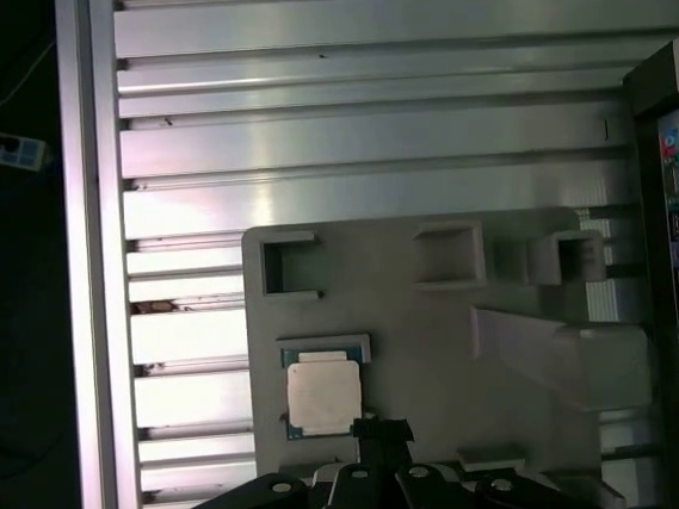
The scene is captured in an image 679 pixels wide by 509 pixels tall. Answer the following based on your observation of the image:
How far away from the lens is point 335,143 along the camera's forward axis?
30.7cm

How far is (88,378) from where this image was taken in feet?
0.982

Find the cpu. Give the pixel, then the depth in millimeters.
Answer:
(322, 396), 279 millimeters

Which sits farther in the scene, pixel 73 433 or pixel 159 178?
pixel 73 433

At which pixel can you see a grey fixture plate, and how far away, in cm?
[449, 324], 29.6 cm

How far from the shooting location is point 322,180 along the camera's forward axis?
0.305 meters

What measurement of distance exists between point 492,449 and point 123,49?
0.350 metres

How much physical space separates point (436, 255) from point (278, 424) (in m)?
0.142

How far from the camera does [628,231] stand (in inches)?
12.03

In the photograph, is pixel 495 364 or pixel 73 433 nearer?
pixel 495 364

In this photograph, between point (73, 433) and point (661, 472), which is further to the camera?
point (73, 433)

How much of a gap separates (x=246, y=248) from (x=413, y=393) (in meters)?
0.139

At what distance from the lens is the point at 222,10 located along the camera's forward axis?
1.021 ft

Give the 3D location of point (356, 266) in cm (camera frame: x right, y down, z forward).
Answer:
(1.1, 0.8, 29.8)

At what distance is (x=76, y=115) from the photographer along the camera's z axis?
0.307 m

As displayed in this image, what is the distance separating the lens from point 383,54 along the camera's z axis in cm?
31.1

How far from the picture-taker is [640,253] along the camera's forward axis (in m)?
0.305

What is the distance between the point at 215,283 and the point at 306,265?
0.060 m

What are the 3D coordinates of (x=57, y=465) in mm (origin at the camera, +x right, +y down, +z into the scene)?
(-652, 489, 1096)
